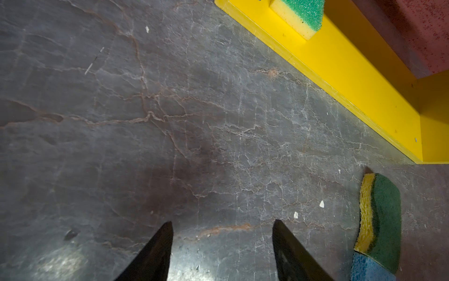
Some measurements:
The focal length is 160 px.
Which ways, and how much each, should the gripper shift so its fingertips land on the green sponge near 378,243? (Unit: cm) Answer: 20.5 cm right; 11.9 cm down; 6.4 cm forward.
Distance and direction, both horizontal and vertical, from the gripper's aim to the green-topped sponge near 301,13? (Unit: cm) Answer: 9.8 cm right; 12.9 cm up.
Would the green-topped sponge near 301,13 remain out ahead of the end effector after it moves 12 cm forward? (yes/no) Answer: Yes.
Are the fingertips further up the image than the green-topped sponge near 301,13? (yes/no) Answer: No.
